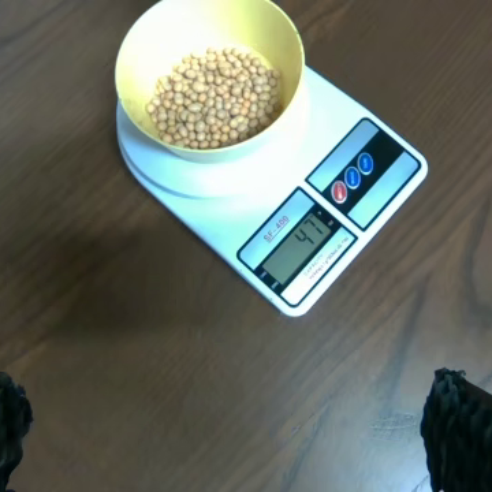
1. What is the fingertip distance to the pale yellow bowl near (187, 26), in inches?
About 11.2 in from the pale yellow bowl near (187, 26).
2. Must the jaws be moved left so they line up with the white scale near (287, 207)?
nope
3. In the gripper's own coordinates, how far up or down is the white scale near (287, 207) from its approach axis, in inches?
For the arm to point straight at the white scale near (287, 207), its up/down shift in the tool frame is 1.6 in down.
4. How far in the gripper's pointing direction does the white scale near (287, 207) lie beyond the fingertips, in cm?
22.3 cm.
